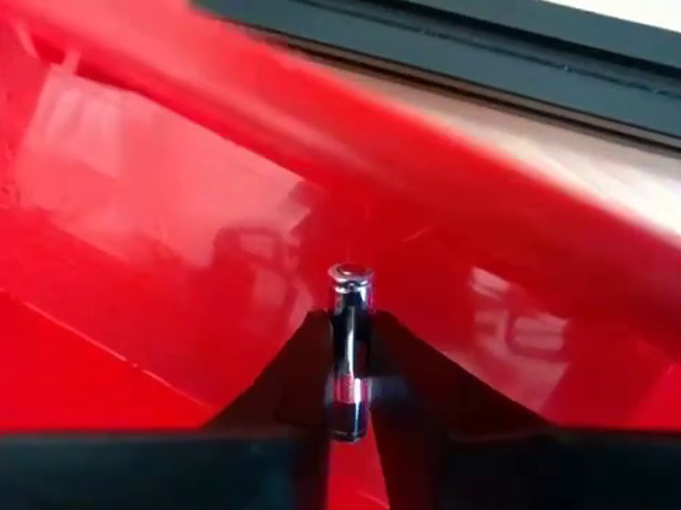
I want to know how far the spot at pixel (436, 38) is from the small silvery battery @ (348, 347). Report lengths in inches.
Straight line: 3.0 inches.
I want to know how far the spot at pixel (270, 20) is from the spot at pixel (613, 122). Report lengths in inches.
Straight line: 3.4 inches.
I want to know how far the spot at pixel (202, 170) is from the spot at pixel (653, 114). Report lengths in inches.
Straight line: 4.4 inches.
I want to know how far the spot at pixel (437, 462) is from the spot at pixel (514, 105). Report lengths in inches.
Straight line: 3.5 inches.
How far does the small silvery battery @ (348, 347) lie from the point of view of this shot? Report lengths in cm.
Approximately 9.8 centimeters.
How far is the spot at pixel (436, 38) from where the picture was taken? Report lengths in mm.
Depth: 112 millimeters.
